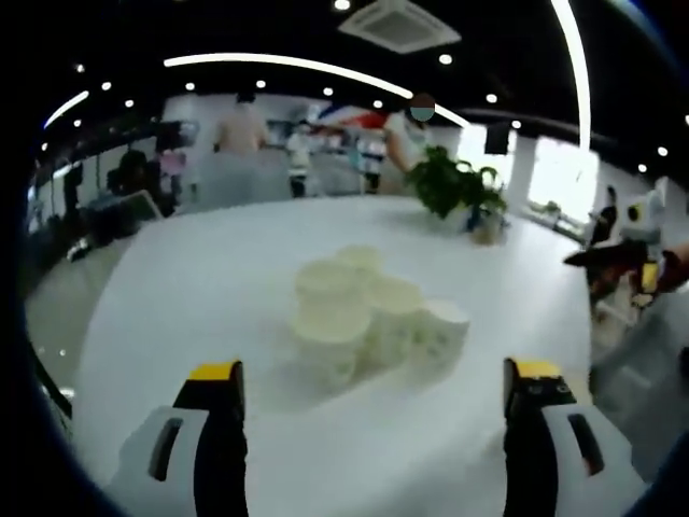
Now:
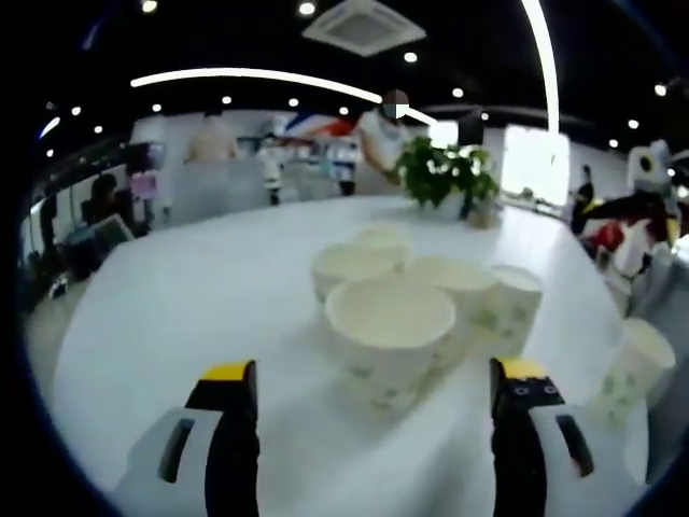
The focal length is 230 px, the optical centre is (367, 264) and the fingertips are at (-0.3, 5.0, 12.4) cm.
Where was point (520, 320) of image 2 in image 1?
[442, 344]
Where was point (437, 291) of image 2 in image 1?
[369, 310]
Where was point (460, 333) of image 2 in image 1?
[386, 346]
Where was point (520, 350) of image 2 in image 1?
[447, 367]
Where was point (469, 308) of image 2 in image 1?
[394, 328]
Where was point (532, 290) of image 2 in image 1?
[457, 321]
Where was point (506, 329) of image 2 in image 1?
[431, 349]
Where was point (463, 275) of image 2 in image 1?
[401, 298]
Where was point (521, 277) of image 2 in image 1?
[454, 308]
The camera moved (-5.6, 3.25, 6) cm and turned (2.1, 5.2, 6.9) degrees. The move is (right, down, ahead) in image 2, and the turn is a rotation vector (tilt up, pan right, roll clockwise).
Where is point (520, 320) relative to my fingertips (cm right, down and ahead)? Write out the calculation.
Match in image 1: (442, 344)
Lens distortion: too large to triangulate
Depth by eye ≈ 14.8 cm
Right of the camera ≈ 12.1 cm
Down from the camera ≈ 4.4 cm
Offset = (right, down, depth) − fingertips = (12.1, 4.4, 14.8) − (-0.3, 5.0, 12.4) = (12.4, -0.6, 2.4) cm
Between the fingers? no
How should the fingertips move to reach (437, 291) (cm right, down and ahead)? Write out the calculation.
Match in image 1: (369, 310)
Lens distortion: small
Without the rotation = (369, 310) rotated by (-2.1, -5.2, -6.9) degrees = (354, 320)
Shift in x = 354 − 437 = -83 px
Pixels from centre = 354 − 367 = -13 px
Depth = (focal length × move right − pixels from centre × move ahead) ÷ shift = (230 × (-5.6) − (-13) × 6) ÷ (-83) = (-1288 − (-78)) ÷ (-83) = -1210 ÷ (-83) = 14.6 cm
Right of the camera ≈ 4.6 cm
Down from the camera ≈ 1.7 cm
Offset = (right, down, depth) − fingertips = (4.6, 1.7, 14.6) − (-0.3, 5.0, 12.4) = (4.9, -3.3, 2.2) cm
Between the fingers? no
